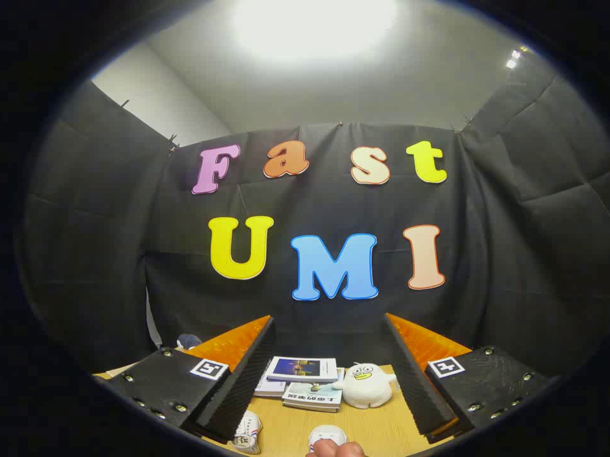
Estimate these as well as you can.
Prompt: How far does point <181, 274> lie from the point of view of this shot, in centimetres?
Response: Roughly 94.0cm from the viewpoint.

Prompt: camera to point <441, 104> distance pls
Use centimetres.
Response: That's 162.0cm.

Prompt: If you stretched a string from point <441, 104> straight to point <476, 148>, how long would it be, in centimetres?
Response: They're about 168.5cm apart.

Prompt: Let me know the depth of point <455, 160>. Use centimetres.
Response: 78.7cm or so.

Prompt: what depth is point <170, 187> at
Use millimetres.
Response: Approximately 1117mm.

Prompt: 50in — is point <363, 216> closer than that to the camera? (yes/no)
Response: yes

